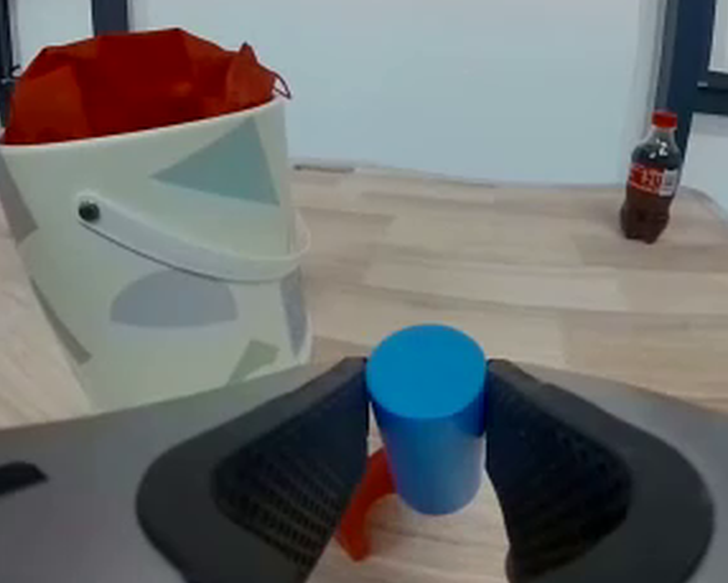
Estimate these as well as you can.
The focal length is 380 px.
Please tell me the depth of the point at (441, 439) as seen from the camera. Answer in centimeters. Number only. Answer: 10.8
Find how much deeper the blue block at (428, 413) is than the point at (568, 398) in this image. Answer in centimeters. Number only. Answer: 2.3
is the point at (413, 444) further away than 15 centimetres from cam Answer: No.
what is distance of the point at (538, 347) to the camera
Answer in centimeters. Number only. Answer: 29.9
Let me know whether the point at (446, 98) is farther from the camera than 40 centimetres. Answer: Yes.
distance from camera to the point at (202, 388) (centimeters)? Number only. Answer: 22.4
